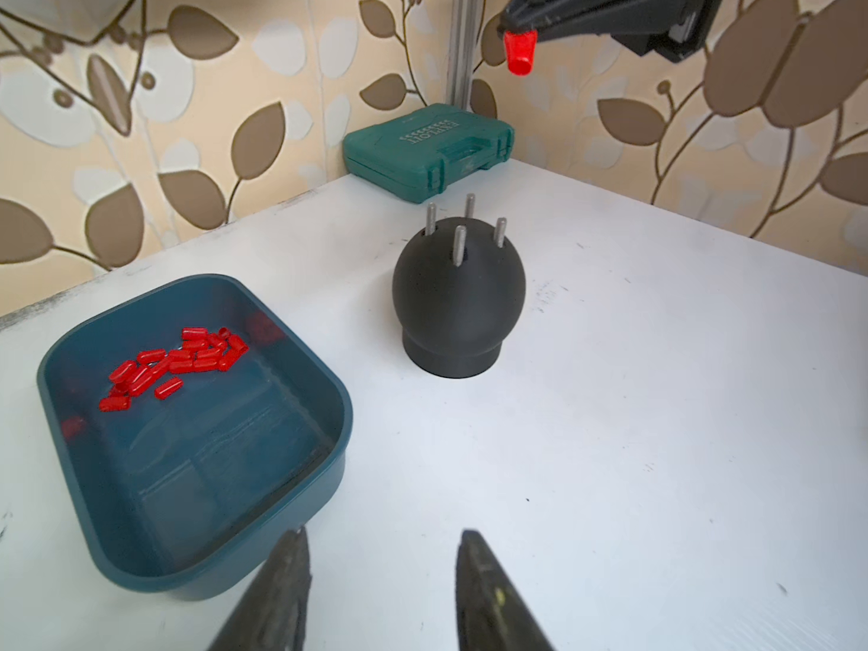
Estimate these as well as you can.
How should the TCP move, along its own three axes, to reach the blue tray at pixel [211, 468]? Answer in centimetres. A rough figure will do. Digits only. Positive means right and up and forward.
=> -13, -14, 17
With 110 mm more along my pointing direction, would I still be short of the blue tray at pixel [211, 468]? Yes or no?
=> yes
